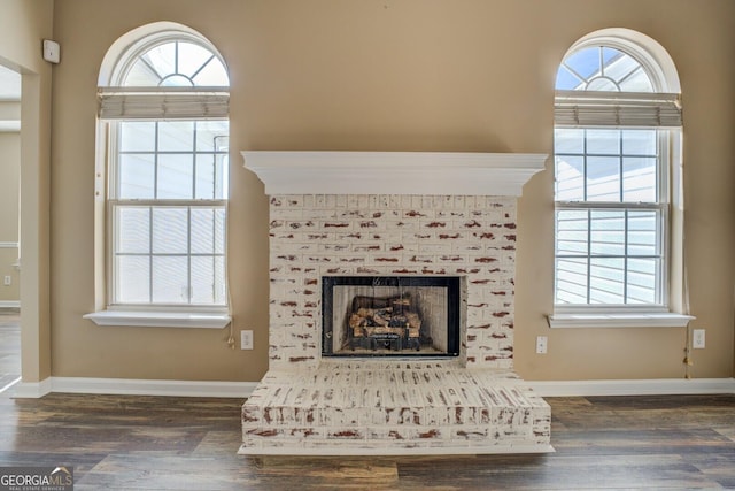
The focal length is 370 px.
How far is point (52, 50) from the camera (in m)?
2.52
